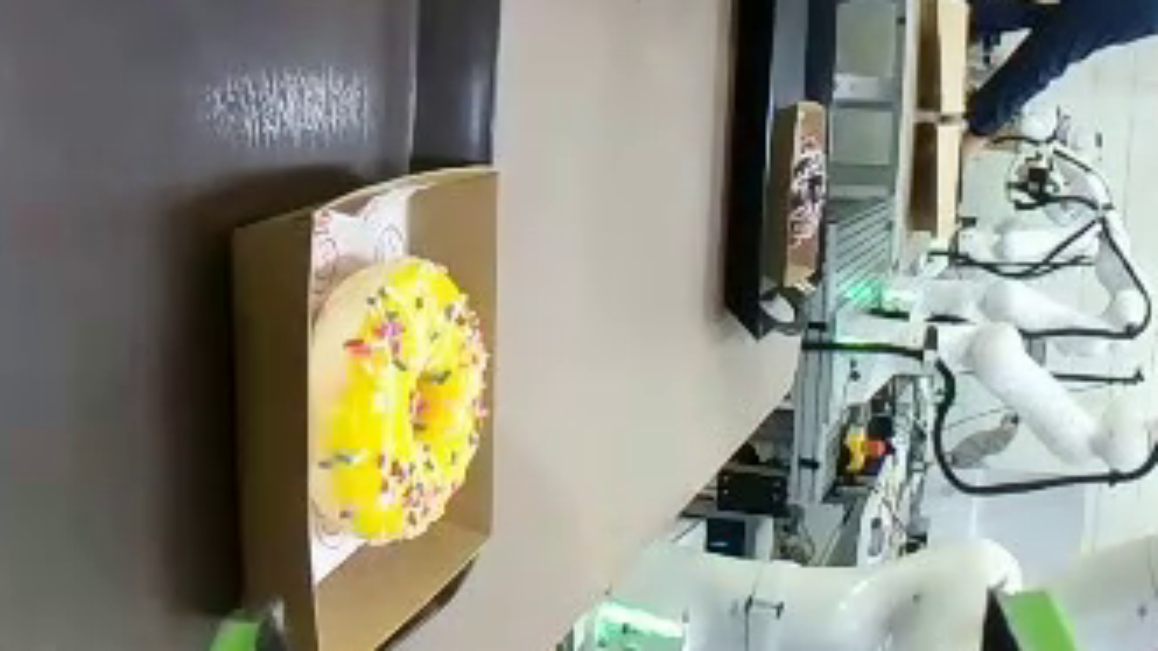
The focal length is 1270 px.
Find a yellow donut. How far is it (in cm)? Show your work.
Pixel: (397, 358)
Endpoints: (397, 264), (397, 537)
Apparent size = 537 - 264 = 273 px
Real size ≈ 8.7 cm
Depth = focal length * real size / apparent size = 1270 * 8.7 / 273 = 40.5 cm
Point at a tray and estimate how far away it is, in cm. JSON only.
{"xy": [71, 106], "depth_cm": 28.0}
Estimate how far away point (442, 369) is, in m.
0.406
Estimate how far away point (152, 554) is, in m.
0.319
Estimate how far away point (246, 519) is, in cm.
35.3
